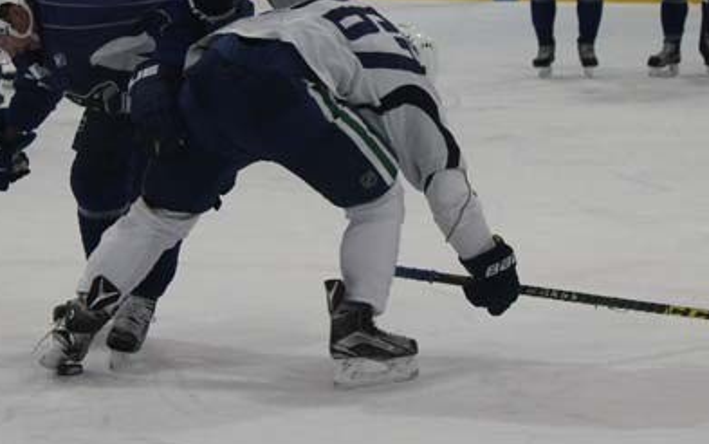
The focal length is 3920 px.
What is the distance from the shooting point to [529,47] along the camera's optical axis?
20.7 meters

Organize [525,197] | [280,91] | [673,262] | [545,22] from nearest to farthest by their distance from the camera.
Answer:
1. [280,91]
2. [673,262]
3. [525,197]
4. [545,22]

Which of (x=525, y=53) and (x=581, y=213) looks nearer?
(x=581, y=213)

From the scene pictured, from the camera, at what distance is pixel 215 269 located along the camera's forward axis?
32.1 feet

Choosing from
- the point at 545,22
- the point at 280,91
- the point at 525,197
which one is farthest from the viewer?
the point at 545,22

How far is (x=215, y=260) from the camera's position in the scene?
10.0 m

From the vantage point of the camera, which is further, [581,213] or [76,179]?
[581,213]

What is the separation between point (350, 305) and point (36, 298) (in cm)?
204

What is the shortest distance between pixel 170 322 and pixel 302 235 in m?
2.14

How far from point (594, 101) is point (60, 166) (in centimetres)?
354

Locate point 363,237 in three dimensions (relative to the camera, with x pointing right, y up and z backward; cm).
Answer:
(2, -3, -715)

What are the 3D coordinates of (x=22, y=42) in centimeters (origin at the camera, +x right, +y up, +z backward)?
(-63, 34, -747)

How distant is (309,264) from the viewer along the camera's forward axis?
992 centimetres

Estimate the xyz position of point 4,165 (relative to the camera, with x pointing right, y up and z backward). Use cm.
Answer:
(-70, 11, -781)

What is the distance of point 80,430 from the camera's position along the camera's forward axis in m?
6.76

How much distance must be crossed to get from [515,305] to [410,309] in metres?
0.23

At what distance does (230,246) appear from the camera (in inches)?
410

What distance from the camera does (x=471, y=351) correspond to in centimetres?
792

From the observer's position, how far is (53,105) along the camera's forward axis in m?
7.90

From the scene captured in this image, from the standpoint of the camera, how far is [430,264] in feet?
32.6

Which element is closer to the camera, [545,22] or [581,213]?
[581,213]

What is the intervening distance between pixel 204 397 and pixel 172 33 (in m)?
0.68

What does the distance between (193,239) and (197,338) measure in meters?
2.30
